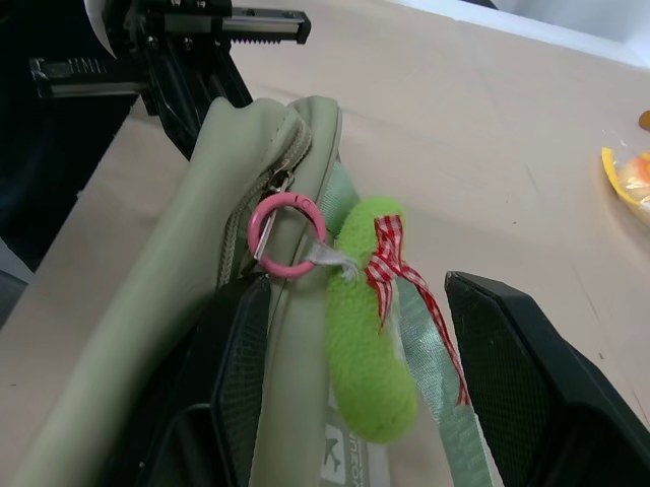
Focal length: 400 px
the point at (160, 340) depth (from camera)	7 centimetres
lens-to-point at (38, 278) distance	23 centimetres
Distance (the point at (38, 278), the point at (191, 358))	22 centimetres
farther of the point at (311, 351) and the point at (40, 73)	the point at (40, 73)
depth reading for the point at (191, 358)	7 centimetres
camera range to the point at (545, 395)	6 centimetres
the point at (520, 222) z-depth	36 centimetres
